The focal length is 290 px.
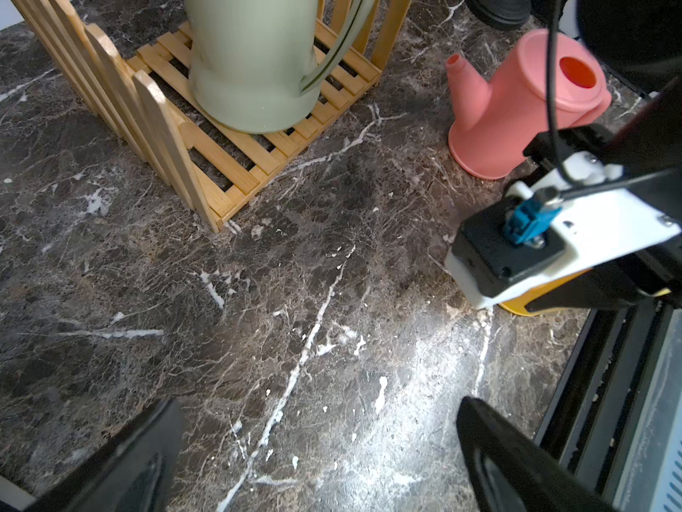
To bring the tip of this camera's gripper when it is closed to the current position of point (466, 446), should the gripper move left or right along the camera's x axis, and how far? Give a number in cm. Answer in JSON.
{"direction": "right", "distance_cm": 4.8}

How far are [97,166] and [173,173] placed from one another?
0.126 meters

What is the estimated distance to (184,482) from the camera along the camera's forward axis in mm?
223

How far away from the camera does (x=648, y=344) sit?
0.368 m

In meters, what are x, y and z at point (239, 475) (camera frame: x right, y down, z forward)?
(-0.084, 0.168, 0.234)

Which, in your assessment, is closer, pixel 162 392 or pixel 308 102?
pixel 162 392

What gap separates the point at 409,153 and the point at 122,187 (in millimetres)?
331

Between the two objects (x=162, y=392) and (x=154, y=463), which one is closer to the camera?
(x=154, y=463)

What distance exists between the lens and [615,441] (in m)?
0.322

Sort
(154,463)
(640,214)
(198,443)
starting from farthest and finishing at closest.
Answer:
1. (198,443)
2. (640,214)
3. (154,463)

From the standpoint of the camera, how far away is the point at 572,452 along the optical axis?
0.307 m

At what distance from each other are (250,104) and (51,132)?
0.712ft

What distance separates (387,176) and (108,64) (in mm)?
279

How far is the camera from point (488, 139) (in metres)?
0.339

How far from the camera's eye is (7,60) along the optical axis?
0.285 metres

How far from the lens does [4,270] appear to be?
232 mm

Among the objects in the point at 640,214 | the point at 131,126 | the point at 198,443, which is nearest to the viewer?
the point at 640,214

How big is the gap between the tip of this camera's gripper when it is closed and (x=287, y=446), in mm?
189

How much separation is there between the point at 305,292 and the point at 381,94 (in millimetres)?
277

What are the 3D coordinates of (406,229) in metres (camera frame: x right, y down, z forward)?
(0.074, -0.029, 0.339)

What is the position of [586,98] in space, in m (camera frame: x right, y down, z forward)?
(0.231, -0.140, 0.287)

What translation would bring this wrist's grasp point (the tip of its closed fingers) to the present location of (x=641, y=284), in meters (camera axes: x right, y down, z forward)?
(0.164, -0.034, 0.067)

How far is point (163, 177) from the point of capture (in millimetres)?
273

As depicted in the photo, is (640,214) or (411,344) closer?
(640,214)

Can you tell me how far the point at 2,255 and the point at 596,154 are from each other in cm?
45.9

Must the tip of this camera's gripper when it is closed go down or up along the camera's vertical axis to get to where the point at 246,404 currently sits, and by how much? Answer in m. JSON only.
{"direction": "down", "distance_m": 0.074}

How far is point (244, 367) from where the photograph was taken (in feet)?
0.844
